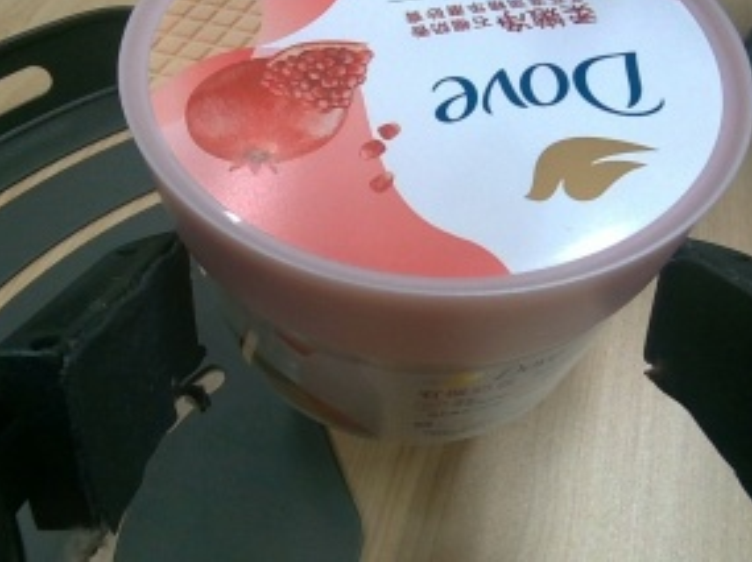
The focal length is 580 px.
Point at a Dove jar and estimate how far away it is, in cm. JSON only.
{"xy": [441, 106], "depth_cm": 7.3}
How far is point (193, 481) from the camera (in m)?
0.163
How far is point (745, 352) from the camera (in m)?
0.072
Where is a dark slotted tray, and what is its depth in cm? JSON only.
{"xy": [244, 499], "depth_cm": 15.9}
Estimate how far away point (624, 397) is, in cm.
17.4
